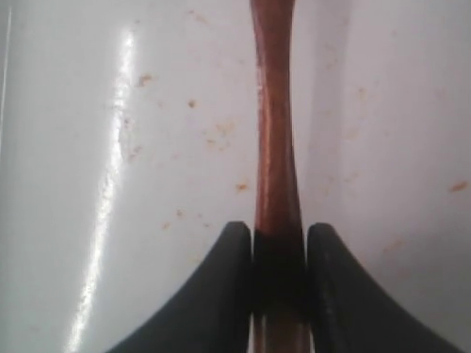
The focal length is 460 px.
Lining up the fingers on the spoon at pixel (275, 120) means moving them zero centimetres to the right and four centimetres up.
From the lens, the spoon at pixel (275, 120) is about eleven centimetres away.
